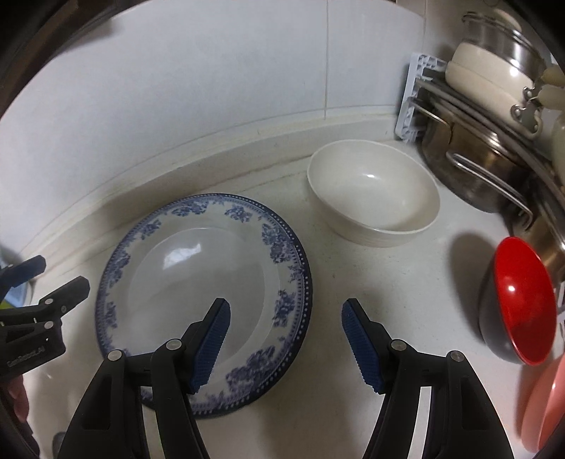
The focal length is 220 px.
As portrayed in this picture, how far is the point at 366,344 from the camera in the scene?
0.255 feet

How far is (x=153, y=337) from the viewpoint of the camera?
0.516 ft

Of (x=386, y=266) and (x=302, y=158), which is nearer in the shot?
(x=386, y=266)

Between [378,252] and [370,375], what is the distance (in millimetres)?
143

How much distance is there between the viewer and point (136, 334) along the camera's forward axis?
0.155m

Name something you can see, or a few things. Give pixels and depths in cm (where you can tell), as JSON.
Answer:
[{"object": "white bowl", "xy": [374, 194], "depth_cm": 23.8}, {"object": "red-lined bowl", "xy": [519, 300]}]

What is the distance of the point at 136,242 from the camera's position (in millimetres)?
206

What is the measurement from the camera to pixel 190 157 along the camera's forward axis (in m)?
0.228

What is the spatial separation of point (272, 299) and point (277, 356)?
1.83 inches

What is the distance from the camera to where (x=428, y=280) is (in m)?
0.173

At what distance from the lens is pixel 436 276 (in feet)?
0.572

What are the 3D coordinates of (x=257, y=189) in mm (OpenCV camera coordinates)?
(-31, -63, 252)

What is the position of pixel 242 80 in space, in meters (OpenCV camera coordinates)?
(-0.046, -0.175, 0.186)

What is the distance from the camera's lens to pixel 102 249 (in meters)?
0.217

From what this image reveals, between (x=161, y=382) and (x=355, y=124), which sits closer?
(x=161, y=382)

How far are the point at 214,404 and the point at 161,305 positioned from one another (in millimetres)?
104

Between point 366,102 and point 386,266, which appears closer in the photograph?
point 386,266

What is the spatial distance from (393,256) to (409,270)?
20mm
